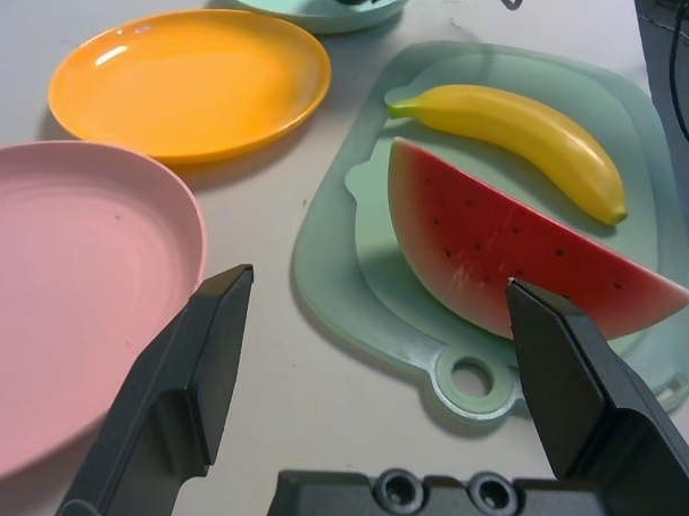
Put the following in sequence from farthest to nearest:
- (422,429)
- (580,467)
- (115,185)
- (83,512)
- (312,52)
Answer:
(312,52), (115,185), (422,429), (580,467), (83,512)

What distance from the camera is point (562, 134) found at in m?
0.275

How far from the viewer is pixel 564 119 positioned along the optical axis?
11.11 inches

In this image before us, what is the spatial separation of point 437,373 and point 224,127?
0.713 ft

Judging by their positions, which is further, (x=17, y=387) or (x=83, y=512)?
(x=17, y=387)

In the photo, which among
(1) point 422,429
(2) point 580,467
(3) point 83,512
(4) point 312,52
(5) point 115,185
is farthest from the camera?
(4) point 312,52

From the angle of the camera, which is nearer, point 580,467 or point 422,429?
point 580,467

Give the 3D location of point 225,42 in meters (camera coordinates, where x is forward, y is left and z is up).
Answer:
(0.376, 0.099, 0.180)

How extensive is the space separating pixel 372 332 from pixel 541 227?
84mm

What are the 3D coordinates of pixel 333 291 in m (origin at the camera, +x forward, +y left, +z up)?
(0.221, 0.005, -0.017)

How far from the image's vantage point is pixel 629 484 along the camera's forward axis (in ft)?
0.257

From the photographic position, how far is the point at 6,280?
9.11 inches

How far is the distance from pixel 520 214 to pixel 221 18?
324 mm

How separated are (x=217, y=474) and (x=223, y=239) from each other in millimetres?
123

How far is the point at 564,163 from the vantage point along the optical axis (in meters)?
0.270

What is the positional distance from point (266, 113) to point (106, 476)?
28.8 centimetres

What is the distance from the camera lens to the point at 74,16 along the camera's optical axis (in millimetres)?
423

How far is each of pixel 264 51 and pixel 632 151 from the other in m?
0.286

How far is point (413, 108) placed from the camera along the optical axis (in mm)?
310

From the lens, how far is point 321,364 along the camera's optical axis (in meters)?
0.199

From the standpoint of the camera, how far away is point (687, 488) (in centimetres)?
6.7

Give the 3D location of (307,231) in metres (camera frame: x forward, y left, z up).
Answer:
(0.249, 0.020, 0.015)

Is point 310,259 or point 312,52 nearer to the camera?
point 310,259
